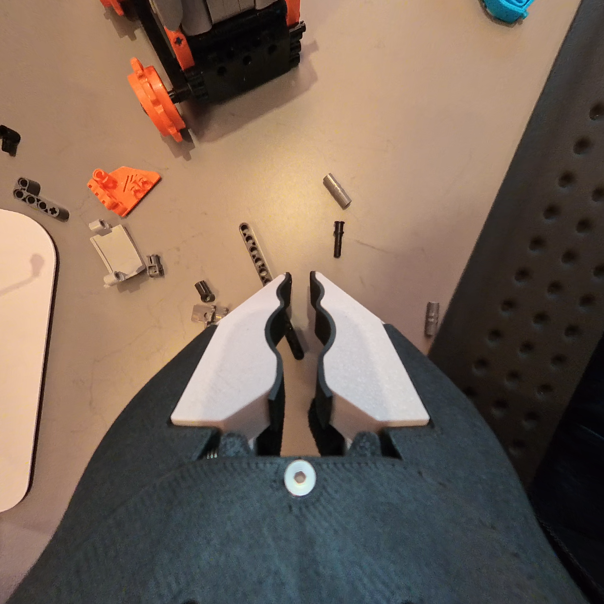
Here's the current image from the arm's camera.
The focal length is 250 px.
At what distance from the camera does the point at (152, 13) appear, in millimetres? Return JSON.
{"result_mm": 141}
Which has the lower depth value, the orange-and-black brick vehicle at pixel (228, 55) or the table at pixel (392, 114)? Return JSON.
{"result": "orange-and-black brick vehicle"}
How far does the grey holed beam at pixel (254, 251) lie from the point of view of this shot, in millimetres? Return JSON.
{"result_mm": 176}
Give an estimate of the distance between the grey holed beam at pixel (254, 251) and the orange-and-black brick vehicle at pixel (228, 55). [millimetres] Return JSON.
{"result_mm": 109}
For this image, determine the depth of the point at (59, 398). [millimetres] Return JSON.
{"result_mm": 183}
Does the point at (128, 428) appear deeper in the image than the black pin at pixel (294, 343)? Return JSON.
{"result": false}
